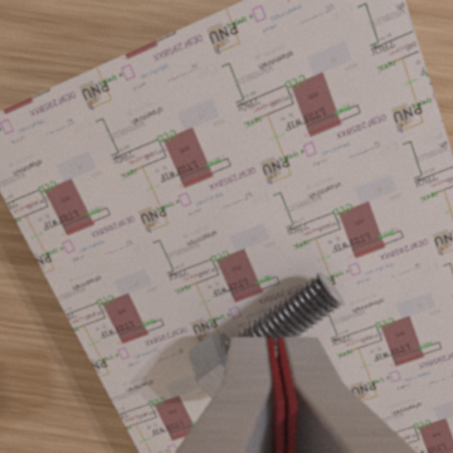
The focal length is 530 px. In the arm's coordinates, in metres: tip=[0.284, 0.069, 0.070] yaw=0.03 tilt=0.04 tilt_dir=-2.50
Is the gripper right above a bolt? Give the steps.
Bolt: pixel (271, 326)
Going straight down, the gripper lands at: (265, 267)
Offset right in the picture ~ 0.001 m
Offset up in the picture ~ -0.017 m
Picture right, in the arm's axes = (cos(yaw), sin(yaw)) = (cos(0.03), sin(0.03)) = (1.000, 0.030)
Picture up, in the arm's axes = (-sin(yaw), cos(yaw)) = (-0.030, 1.000)
Move = offset right * picture right + offset up * picture up = 0.001 * (1.000, 0.030) + (-0.017) * (-0.030, 1.000) = (0.002, -0.017) m
Target = tip + move = (0.284, 0.069) + (0.002, -0.017) = (0.286, 0.052) m
Length of the move = sqrt(0.002**2 + (-0.017)**2) = 0.017 m
Lined up (within 0.02 m)? 0.017 < 0.02, so yes
